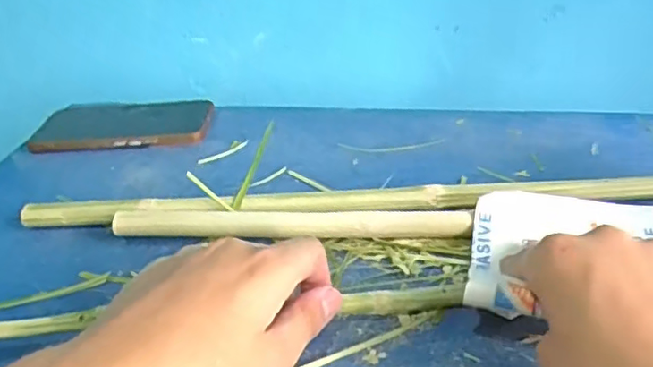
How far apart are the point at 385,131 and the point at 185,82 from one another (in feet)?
1.292

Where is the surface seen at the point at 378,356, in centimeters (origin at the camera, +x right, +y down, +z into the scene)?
(2.8, 9.3, 31.7)

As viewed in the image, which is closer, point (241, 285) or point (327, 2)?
point (241, 285)

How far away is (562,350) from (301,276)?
12.6 cm

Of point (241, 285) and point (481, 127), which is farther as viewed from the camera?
point (481, 127)

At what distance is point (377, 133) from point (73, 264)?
0.278 m

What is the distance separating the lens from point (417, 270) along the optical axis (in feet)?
1.216

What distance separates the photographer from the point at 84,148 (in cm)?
53.5

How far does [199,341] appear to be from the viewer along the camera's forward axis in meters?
0.251

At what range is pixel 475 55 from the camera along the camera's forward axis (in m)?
0.753

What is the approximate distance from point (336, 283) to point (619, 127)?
0.310 m

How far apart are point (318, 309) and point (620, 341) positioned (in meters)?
0.144

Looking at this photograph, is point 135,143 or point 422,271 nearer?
point 422,271

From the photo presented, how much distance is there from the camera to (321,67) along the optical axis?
77.0cm

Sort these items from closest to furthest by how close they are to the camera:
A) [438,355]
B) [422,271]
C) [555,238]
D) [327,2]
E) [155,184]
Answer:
[555,238]
[438,355]
[422,271]
[155,184]
[327,2]

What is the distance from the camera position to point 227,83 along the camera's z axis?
0.801 meters

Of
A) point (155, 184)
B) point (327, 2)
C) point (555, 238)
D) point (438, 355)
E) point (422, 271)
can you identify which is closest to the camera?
point (555, 238)

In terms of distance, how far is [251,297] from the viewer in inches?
10.65

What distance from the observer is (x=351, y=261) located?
38.2 centimetres

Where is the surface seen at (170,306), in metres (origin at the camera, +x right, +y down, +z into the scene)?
(-0.069, 0.055, 0.263)

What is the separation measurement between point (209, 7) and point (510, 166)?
47.2cm

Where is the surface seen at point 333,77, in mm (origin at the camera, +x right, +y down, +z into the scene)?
(9, -139, 773)

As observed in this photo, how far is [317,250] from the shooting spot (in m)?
0.322
